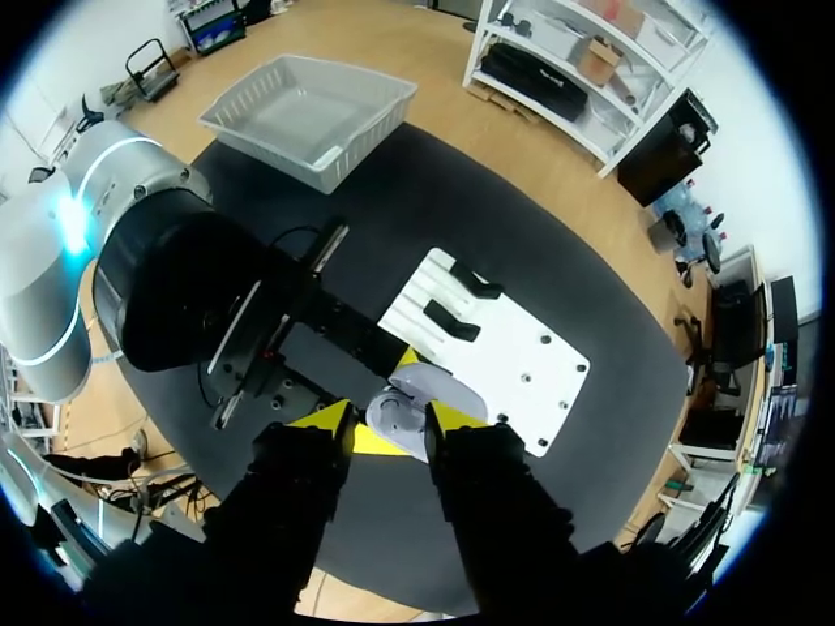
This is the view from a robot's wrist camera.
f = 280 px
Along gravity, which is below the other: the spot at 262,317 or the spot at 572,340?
spot at 572,340
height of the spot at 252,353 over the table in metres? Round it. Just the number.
0.21
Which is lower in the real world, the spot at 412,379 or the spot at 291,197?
spot at 291,197
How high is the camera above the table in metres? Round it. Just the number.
0.34
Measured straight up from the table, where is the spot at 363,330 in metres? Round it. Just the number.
0.21
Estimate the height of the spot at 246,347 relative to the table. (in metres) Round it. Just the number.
0.22
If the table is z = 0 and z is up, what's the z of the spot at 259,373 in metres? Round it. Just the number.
0.21
